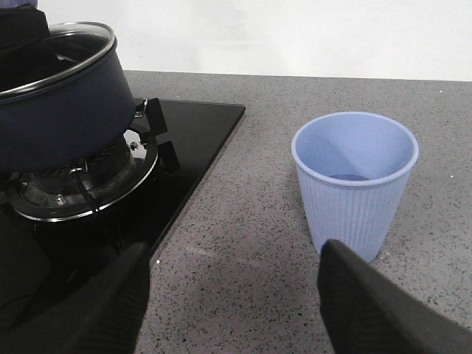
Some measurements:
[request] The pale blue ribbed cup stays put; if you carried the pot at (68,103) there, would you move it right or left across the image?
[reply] right
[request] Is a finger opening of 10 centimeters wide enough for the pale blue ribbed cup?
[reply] Yes
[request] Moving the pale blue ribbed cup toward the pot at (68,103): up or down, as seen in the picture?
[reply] up
